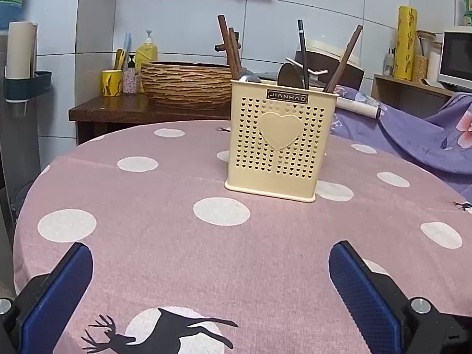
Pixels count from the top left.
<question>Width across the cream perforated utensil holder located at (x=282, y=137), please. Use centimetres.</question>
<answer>I'd say 12.9 centimetres.</answer>
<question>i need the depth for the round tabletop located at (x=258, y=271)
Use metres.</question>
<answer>Somewhere near 0.263 metres.</answer>
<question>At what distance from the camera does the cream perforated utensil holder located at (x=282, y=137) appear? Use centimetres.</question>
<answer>About 38.2 centimetres from the camera.</answer>
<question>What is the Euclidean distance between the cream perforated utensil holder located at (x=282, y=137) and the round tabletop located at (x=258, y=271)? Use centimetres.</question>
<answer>It comes to 18.6 centimetres.</answer>
